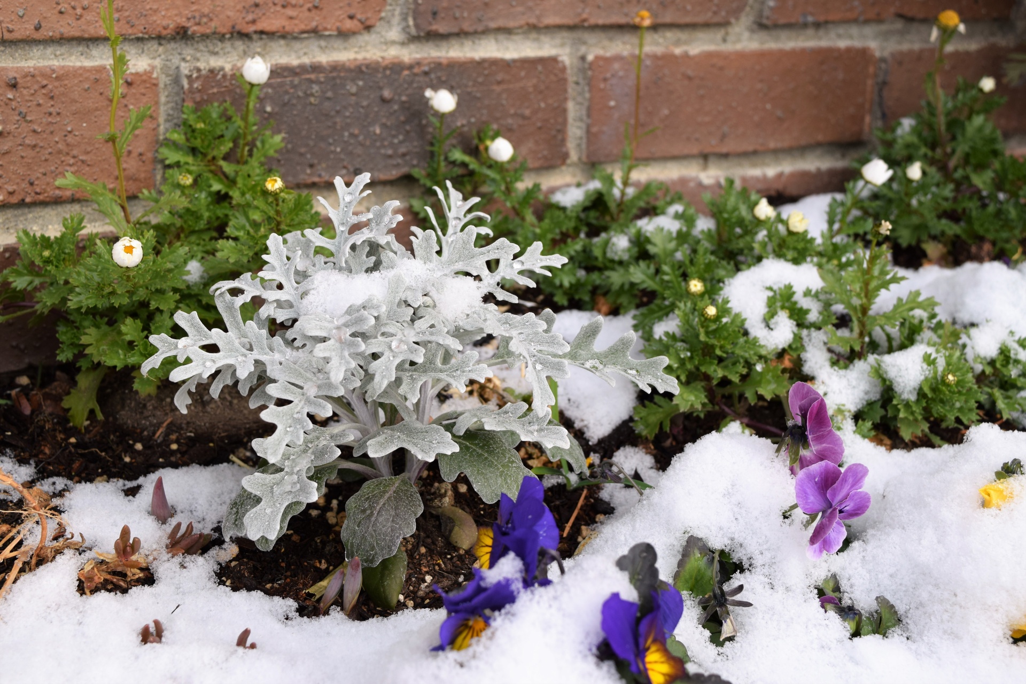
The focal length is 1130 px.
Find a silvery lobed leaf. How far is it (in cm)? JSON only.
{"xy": [618, 360], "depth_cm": 51.2}
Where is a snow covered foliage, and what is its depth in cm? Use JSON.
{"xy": [385, 367], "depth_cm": 45.1}
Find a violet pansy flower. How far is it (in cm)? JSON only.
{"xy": [520, 531], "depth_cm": 42.8}
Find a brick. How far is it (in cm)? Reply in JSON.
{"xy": [398, 110], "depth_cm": 65.7}
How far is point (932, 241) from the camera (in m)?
0.742
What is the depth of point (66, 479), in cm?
54.0
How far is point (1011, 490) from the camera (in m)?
0.495
